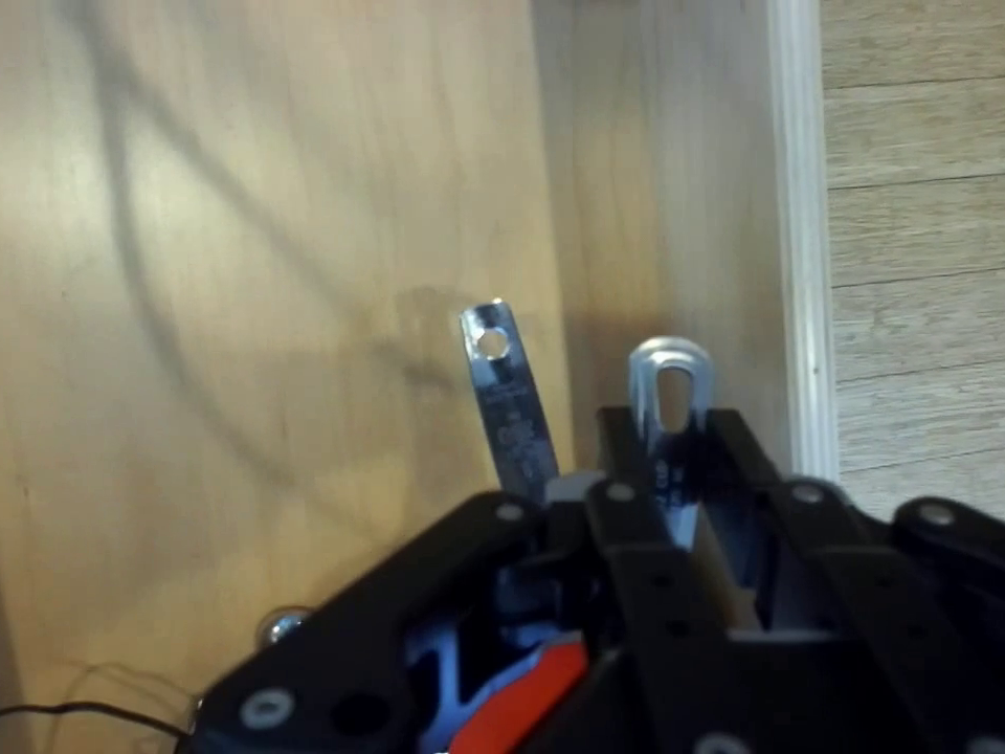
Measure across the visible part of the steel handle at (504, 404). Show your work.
Physical size ≈ 1.7 cm
Edges: (480, 411), (538, 395)
Size in pixels = √((538 − 480)² + (411 − 395)²) = 60 px
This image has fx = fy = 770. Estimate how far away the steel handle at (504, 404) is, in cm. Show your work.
Distance = focal length × physical size ÷ size in pixels = 770 × 1.7 ÷ 60 = 21.8 cm
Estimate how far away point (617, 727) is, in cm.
8.2
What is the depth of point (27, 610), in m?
0.24
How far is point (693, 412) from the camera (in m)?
0.17
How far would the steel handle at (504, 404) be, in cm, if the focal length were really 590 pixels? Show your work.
Distance = focal length × physical size ÷ size in pixels = 590 × 1.7 ÷ 60 = 16.7 cm
